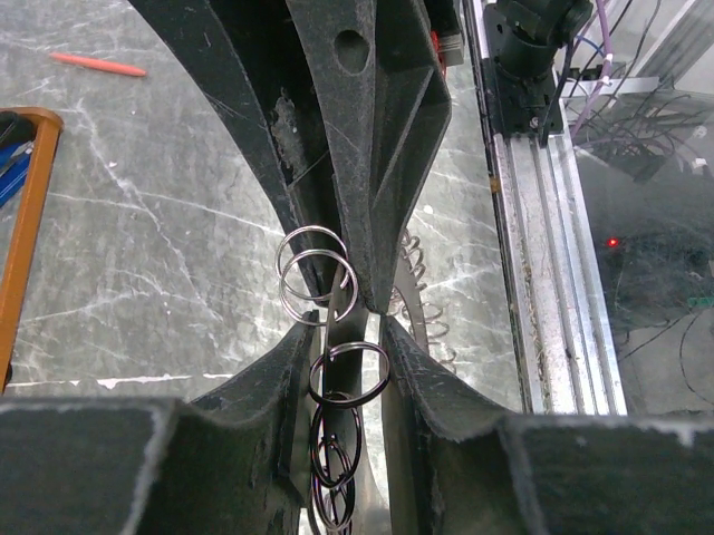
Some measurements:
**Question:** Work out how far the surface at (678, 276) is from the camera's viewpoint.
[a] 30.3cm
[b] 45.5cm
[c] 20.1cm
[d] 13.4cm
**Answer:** [b] 45.5cm

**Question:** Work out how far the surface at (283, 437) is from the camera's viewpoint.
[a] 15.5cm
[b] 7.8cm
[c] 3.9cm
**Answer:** [b] 7.8cm

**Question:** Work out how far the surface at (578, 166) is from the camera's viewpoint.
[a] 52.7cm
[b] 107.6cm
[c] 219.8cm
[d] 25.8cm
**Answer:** [a] 52.7cm

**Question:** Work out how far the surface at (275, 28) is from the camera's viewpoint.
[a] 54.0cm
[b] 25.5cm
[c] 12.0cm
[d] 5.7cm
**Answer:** [c] 12.0cm

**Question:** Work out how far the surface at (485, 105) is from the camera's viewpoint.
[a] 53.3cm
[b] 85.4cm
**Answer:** [a] 53.3cm

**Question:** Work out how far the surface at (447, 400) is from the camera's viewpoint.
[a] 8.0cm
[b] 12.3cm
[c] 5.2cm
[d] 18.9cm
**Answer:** [a] 8.0cm

